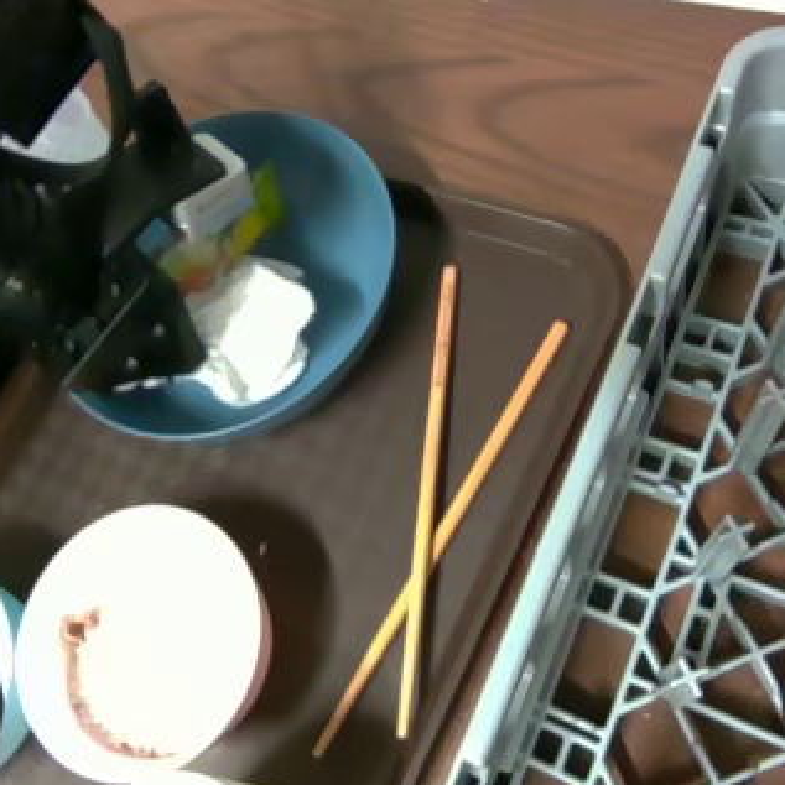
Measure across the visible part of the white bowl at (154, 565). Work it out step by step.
Actual span ~ 12.1 cm
Edge pixels: (41, 741), (236, 547)
Span in the image = sqrt((236 - 41)**2 + (741 - 547)**2) = 275 px
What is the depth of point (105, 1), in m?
0.615
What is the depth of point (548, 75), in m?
0.482
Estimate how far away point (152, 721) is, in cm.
37.2
